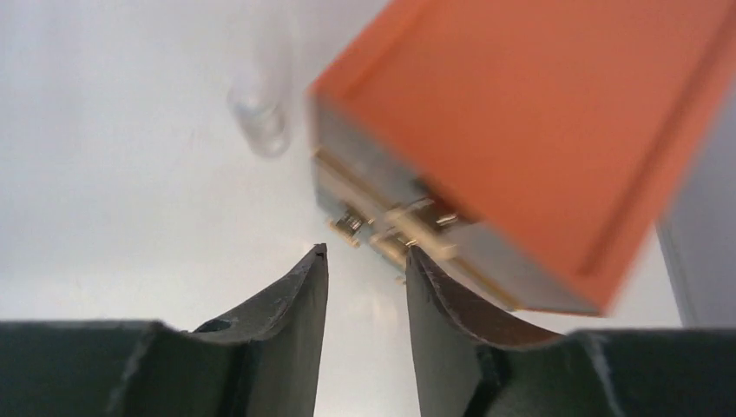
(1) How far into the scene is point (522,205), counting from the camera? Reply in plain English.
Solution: From the lens, point (522,205) is about 171 millimeters away.
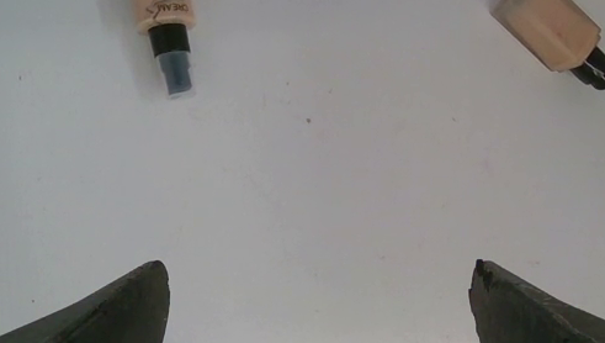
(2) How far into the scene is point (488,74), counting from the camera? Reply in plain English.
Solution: From the lens, point (488,74) is about 390 millimeters away.
